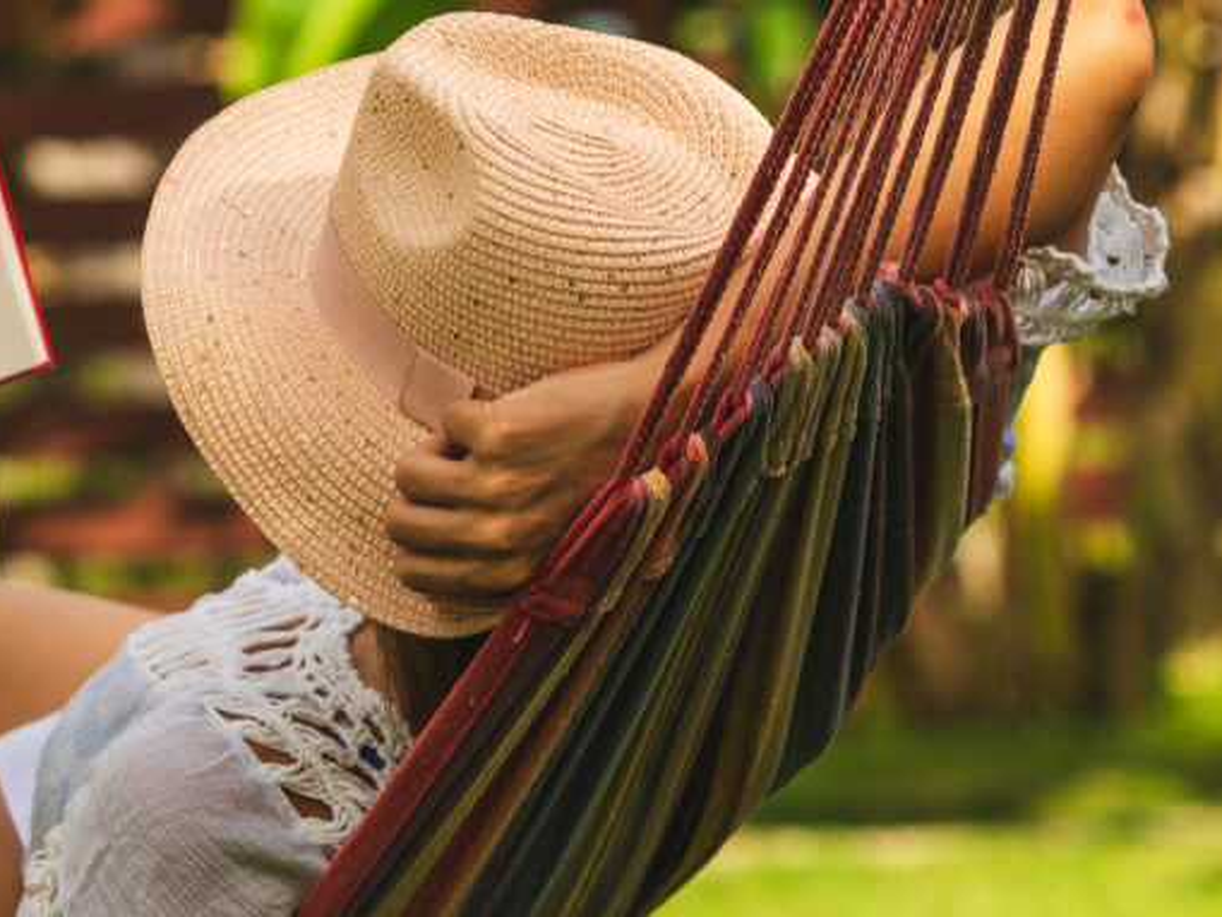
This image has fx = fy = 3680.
Question: Estimate the camera's range to the crocheted lace cuff at (x=1093, y=272). In m, please.
Answer: 1.60 m

Question: From this vantage point, how far off is the hat brim at (x=282, y=344)? In m, please.
Answer: 1.57 m

